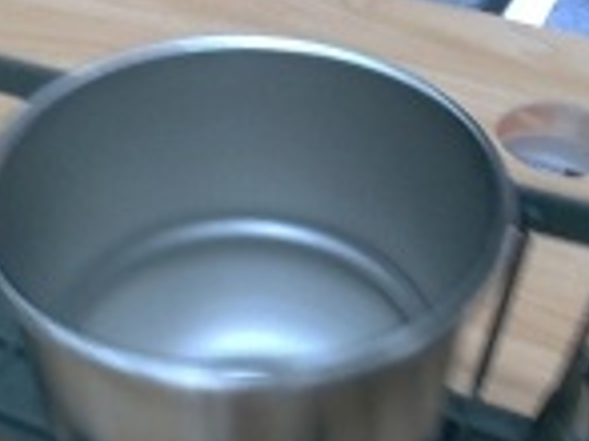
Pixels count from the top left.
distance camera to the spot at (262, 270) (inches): 7.0
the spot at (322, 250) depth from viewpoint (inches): 7.1
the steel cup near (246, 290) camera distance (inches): 6.9
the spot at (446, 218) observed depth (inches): 6.3
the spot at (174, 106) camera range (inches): 6.7
